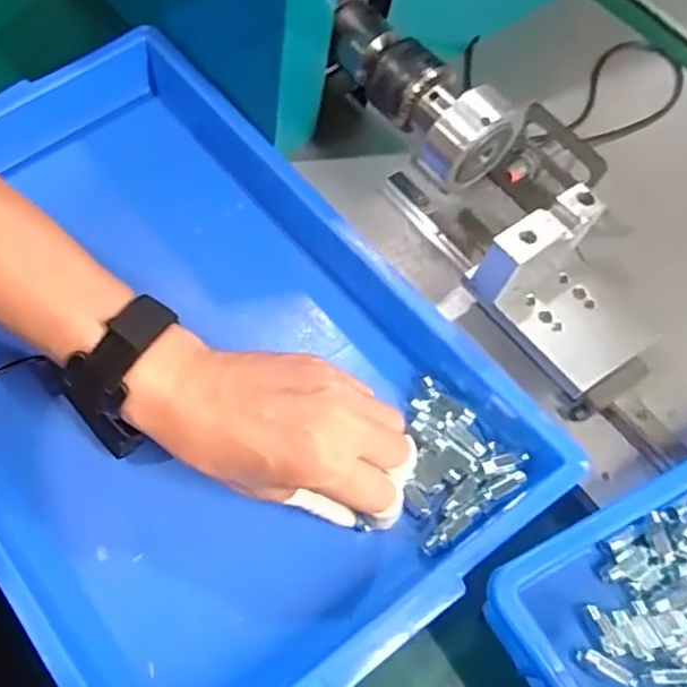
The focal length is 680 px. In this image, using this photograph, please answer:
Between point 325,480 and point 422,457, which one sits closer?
point 325,480

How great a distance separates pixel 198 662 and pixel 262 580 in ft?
0.18

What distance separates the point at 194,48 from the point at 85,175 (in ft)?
0.43

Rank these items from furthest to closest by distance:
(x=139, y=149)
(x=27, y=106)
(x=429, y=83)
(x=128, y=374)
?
(x=139, y=149), (x=27, y=106), (x=429, y=83), (x=128, y=374)

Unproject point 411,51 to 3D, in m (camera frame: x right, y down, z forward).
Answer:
(0.032, -0.161, 0.417)

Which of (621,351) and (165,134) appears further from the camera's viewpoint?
(165,134)

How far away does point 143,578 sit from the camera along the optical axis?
362mm

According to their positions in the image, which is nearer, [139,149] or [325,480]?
[325,480]

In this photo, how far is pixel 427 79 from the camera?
40.9cm

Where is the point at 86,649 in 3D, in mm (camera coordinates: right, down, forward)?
(-140, 167, 338)

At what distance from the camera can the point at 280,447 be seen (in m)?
0.33

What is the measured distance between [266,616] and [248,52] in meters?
0.40

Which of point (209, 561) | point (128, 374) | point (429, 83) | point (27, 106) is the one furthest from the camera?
point (27, 106)

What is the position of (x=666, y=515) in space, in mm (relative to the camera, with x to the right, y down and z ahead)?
(168, 96, 405)

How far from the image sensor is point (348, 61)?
17.38 inches

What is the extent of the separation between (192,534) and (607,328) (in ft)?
0.84

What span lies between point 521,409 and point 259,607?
0.596ft

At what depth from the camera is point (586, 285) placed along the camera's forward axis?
427 millimetres

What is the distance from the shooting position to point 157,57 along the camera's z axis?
503 millimetres

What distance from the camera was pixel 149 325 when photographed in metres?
0.34

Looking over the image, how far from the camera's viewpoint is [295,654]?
35.6cm

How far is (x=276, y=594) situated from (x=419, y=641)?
8.3 centimetres

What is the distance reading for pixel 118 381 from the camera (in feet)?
1.05
